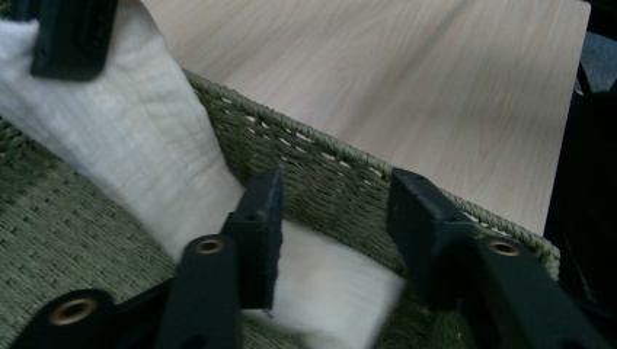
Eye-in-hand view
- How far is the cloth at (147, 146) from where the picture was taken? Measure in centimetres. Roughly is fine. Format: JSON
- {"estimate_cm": 16}
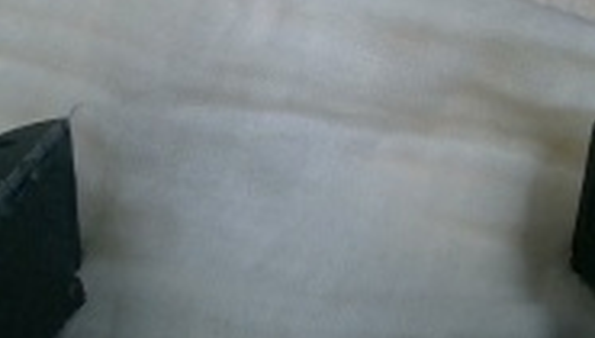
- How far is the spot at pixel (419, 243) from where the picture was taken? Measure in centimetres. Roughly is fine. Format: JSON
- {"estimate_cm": 11}
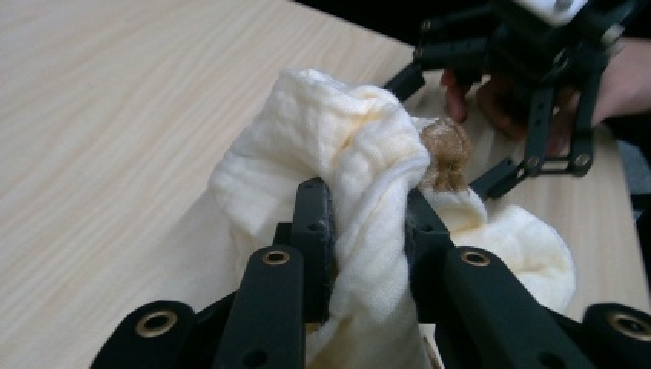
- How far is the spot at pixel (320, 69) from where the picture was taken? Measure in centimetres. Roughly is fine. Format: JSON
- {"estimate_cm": 28}
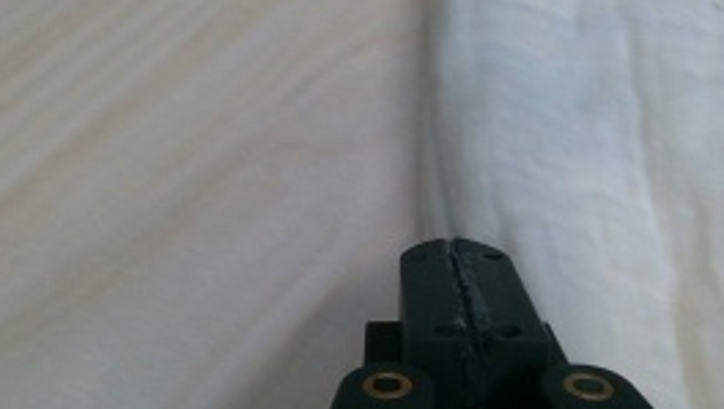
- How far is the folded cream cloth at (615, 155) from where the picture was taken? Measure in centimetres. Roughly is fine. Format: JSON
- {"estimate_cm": 12}
